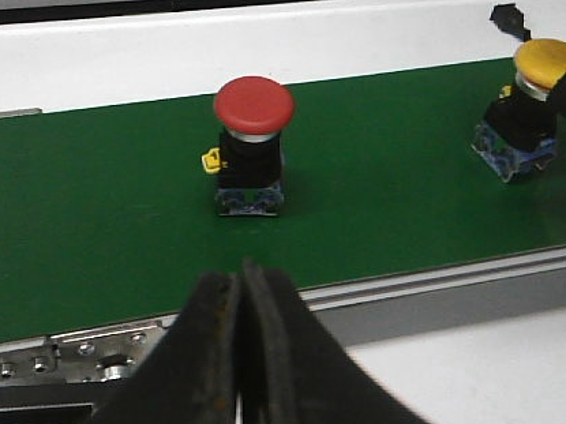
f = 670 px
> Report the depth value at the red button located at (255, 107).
31.0 centimetres
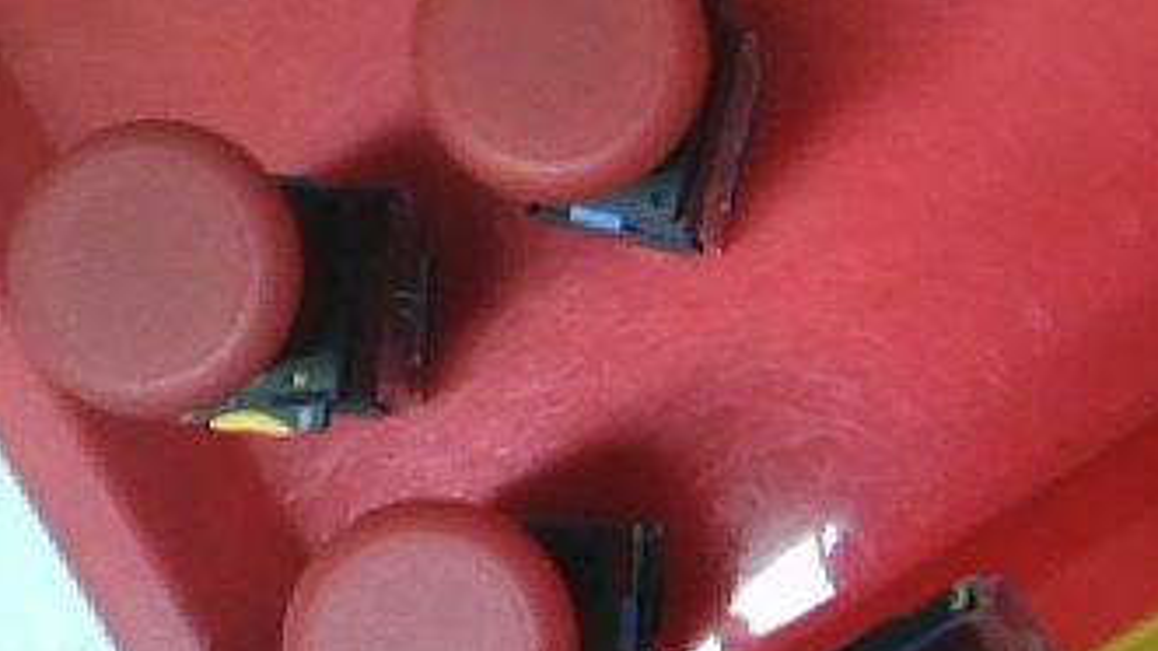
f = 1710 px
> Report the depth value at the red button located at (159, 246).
22.3 centimetres
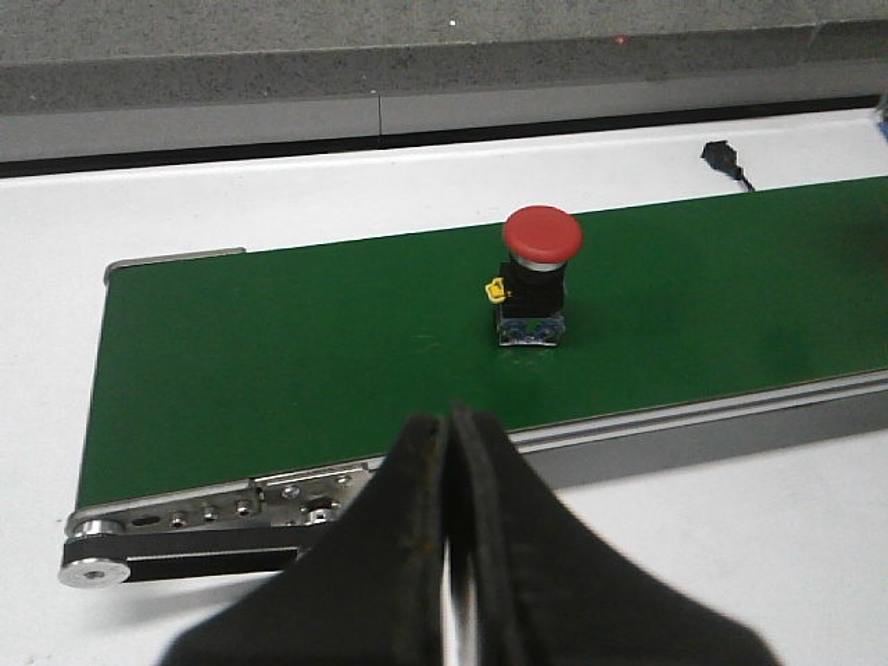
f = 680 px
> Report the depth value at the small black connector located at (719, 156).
59.3 centimetres
